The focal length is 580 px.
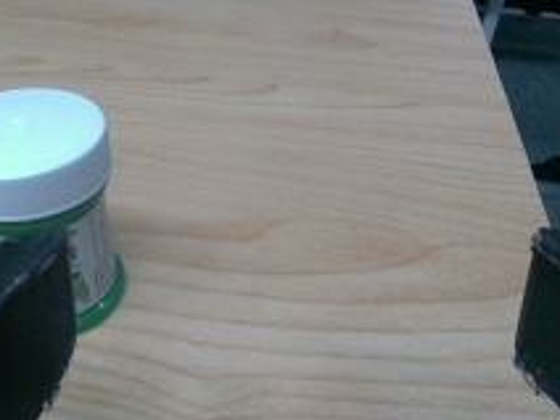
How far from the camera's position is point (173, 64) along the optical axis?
0.939 feet

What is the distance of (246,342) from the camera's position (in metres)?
0.16

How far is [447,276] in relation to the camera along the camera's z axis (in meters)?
0.18

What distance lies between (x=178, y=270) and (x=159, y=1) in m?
0.23

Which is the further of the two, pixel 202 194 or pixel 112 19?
pixel 112 19

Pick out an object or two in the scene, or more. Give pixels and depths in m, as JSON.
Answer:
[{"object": "jar", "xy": [27, 199], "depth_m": 0.121}]

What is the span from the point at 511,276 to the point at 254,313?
0.274 ft

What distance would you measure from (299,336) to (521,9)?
2148 mm

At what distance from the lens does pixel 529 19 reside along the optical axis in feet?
6.89

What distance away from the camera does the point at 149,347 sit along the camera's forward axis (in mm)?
152

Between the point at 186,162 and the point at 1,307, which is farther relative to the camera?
the point at 186,162

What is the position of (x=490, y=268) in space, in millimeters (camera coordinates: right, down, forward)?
(67, 19, 188)

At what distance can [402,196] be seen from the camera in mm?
215

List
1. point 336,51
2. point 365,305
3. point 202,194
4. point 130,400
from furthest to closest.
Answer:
1. point 336,51
2. point 202,194
3. point 365,305
4. point 130,400

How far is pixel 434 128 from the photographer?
0.26m

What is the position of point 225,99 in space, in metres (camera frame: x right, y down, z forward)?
(-0.025, -0.050, 0.263)

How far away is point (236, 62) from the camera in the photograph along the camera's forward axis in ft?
0.96

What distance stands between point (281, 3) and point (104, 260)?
0.844 feet
